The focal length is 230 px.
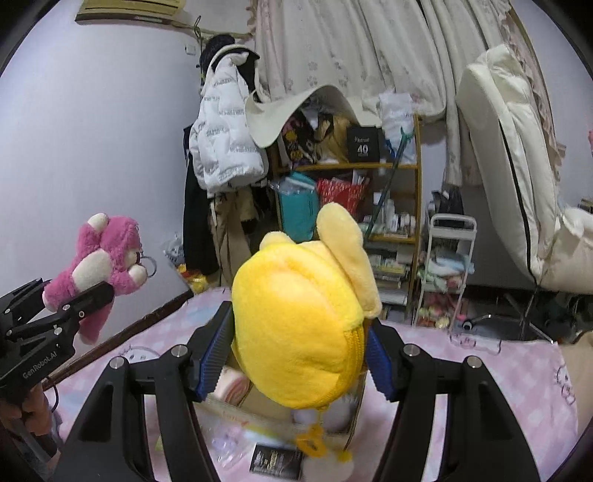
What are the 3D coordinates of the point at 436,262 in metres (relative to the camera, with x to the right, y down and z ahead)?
(0.580, 0.066, 0.806)

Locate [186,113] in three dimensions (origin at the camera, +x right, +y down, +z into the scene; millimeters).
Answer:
(-694, -850, 1166)

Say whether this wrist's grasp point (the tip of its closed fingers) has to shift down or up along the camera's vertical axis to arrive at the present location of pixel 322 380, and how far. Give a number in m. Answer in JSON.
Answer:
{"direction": "down", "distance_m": 0.019}

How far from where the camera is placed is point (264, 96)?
1.095 metres

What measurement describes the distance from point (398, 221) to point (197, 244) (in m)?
1.010

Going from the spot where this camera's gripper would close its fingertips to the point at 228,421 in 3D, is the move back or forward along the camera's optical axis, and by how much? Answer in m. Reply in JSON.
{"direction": "forward", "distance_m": 0.132}

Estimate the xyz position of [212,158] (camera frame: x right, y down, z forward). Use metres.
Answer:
(-0.325, -0.345, 0.815)

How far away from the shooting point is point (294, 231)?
3.645ft

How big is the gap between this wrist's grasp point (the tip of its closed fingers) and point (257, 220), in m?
1.172

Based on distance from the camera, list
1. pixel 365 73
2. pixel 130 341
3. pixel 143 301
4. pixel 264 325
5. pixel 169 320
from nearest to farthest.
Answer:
pixel 264 325, pixel 130 341, pixel 169 320, pixel 365 73, pixel 143 301

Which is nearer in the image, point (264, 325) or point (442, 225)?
point (264, 325)

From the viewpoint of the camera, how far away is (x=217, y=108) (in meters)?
0.830

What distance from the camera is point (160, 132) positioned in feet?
3.447

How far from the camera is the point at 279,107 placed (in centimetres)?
93.4

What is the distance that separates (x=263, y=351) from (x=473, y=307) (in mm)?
1380

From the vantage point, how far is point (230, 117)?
2.764 ft

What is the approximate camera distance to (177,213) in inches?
48.52

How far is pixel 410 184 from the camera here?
1.045 metres

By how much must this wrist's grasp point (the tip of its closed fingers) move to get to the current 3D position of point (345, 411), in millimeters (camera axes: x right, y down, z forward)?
(53, 139, 64)

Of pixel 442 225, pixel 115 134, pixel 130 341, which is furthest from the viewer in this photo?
pixel 115 134

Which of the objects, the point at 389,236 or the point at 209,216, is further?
the point at 209,216

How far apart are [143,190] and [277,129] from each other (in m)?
0.807

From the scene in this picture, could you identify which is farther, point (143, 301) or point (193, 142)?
point (143, 301)

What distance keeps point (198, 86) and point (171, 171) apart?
2.155ft

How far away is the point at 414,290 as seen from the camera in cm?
101.5

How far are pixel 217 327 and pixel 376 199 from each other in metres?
1.040

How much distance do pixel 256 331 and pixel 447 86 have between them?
48.37 inches
